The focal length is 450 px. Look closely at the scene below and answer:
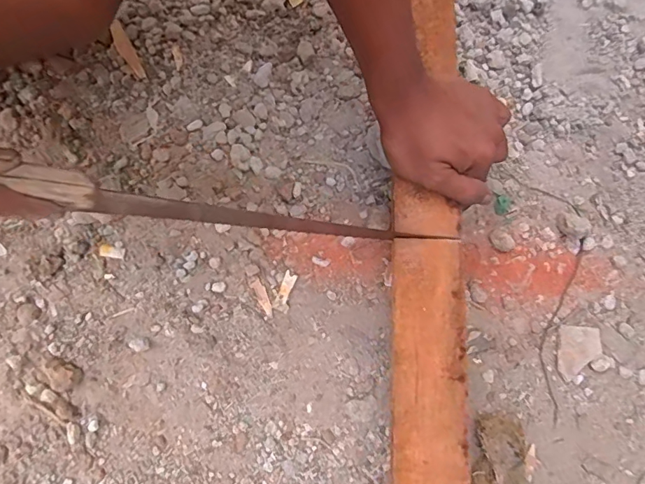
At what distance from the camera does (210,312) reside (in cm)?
41.1

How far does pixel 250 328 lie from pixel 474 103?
275 millimetres

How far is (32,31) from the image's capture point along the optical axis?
25.6cm

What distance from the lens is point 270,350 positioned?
40.2 centimetres

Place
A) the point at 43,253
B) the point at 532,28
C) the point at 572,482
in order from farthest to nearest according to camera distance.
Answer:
the point at 532,28 → the point at 43,253 → the point at 572,482

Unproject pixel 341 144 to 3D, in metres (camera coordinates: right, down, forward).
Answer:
(0.020, -0.100, 0.458)

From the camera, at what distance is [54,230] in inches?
16.77

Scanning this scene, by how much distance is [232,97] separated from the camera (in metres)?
0.465

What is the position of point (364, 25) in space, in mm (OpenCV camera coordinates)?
(29, -146, 301)

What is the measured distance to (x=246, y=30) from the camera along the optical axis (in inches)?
19.27

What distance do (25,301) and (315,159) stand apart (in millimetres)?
300

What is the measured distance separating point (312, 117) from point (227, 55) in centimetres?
12.1

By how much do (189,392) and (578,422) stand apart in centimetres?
34.5

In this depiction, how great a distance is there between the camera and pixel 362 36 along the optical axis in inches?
12.16

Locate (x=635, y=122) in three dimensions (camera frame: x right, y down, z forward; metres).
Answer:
(0.319, -0.122, 0.453)

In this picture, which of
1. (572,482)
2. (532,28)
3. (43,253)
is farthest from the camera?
(532,28)

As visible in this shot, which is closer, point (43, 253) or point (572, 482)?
point (572, 482)

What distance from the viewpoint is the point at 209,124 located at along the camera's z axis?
459 millimetres

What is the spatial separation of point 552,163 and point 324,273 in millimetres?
258

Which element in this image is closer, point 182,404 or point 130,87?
point 182,404

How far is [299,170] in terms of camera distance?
0.443 meters

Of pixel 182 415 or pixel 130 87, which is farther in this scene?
pixel 130 87

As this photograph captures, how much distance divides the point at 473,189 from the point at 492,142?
39mm
